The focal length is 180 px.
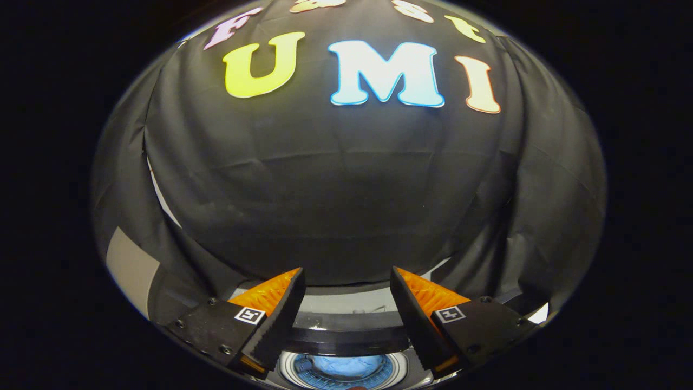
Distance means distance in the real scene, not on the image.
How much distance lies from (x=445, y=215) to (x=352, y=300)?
28.00 inches

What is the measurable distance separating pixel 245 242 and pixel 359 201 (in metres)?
0.595

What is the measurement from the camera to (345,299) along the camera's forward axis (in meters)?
0.868

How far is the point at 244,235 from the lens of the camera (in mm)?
712

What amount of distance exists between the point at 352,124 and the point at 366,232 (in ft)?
1.593

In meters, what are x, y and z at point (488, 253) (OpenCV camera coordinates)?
(0.691, 0.295, 0.666)

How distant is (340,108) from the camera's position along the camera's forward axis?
480 mm

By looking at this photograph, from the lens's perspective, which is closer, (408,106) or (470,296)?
(408,106)

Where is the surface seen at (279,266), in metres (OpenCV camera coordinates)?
(-0.389, 0.397, 0.843)

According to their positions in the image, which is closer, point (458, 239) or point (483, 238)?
point (483, 238)

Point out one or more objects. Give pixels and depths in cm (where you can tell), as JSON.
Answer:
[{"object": "black cloth wall", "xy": [347, 205], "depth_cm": 66.7}, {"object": "washing machine", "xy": [347, 338]}]

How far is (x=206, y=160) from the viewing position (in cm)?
52.0

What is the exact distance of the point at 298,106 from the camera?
18.75 inches

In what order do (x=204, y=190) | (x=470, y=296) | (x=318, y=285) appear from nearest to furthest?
(x=204, y=190) < (x=470, y=296) < (x=318, y=285)

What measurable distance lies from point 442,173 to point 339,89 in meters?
0.488

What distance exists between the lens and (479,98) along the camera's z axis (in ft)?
1.309

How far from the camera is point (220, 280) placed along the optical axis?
0.742 meters

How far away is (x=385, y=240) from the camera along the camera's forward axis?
763 millimetres
